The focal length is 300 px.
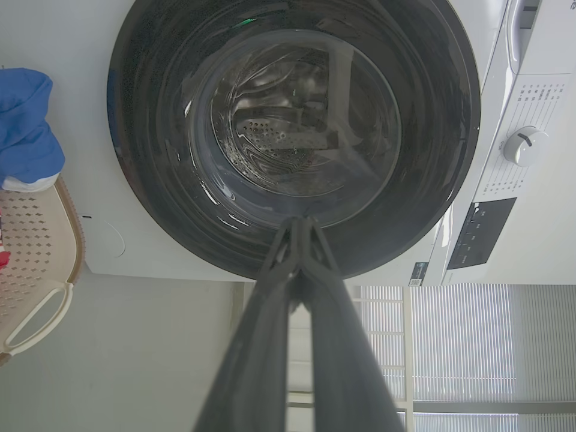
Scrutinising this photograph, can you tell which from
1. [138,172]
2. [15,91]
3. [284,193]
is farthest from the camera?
[284,193]

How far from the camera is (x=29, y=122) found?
1.191 feet

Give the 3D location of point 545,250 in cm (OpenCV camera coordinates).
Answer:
(51.3, 7.0, 54.9)

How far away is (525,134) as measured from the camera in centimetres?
40.5

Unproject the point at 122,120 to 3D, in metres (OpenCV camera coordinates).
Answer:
(-0.227, -0.130, 0.407)

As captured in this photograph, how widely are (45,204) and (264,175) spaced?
1.101 ft

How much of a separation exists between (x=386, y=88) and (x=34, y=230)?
1.877 ft

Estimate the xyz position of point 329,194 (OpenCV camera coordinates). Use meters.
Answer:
(0.072, -0.038, 0.511)

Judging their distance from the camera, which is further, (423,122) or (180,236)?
(180,236)

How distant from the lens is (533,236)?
530 mm

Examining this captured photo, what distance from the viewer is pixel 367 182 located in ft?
1.540

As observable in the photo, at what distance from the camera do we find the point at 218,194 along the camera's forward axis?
51.1 cm

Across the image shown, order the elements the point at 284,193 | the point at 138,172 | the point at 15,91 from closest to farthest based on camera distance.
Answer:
the point at 15,91, the point at 138,172, the point at 284,193

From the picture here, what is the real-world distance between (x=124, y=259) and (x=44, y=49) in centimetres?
39.5

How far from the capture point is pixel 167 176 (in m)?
0.454

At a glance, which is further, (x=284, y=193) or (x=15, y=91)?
(x=284, y=193)

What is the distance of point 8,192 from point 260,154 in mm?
377

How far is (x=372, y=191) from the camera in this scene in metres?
0.468

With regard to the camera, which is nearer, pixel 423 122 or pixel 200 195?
pixel 423 122

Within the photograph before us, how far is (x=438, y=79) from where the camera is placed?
34.5cm

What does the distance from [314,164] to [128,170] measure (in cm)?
28.6

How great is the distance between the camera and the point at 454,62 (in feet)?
1.082

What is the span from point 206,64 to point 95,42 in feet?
0.489
